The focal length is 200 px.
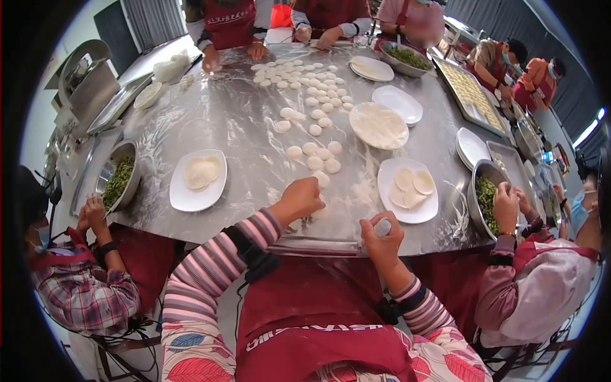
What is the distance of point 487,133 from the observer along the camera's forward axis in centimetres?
66.5

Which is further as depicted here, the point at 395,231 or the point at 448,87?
the point at 448,87

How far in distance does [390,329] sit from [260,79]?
85.1 centimetres

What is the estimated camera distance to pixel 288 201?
340 millimetres

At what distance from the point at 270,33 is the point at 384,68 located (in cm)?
312.9

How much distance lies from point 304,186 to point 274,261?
0.154m

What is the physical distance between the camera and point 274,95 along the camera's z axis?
605 millimetres

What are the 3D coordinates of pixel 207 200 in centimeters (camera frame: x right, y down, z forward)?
(-26.9, 2.1, 43.1)

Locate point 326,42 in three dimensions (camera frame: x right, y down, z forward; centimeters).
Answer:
(5.3, -70.2, 71.7)

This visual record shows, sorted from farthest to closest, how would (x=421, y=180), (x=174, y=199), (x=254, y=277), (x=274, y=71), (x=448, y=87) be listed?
(x=448, y=87)
(x=274, y=71)
(x=421, y=180)
(x=174, y=199)
(x=254, y=277)

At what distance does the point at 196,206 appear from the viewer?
42.4cm

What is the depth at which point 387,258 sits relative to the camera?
0.324 metres

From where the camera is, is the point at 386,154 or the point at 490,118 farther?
the point at 490,118

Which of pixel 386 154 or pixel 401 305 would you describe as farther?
pixel 386 154

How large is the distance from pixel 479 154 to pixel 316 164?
2.155 ft

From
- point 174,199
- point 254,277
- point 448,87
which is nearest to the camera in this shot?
point 254,277

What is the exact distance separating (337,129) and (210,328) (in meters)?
0.554

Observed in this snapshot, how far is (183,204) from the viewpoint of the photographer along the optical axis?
42.2cm

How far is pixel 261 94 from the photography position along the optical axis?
2.005ft

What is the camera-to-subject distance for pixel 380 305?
36.8cm

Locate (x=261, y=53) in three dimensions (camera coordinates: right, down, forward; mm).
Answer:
(-251, -644, 711)

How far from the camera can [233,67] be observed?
0.696 meters

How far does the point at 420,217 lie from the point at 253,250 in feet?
1.308
